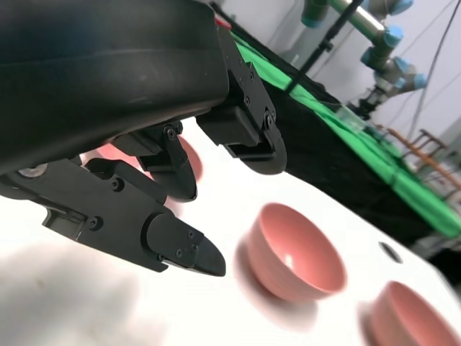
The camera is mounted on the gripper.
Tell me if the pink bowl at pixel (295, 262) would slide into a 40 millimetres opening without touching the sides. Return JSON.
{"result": false}
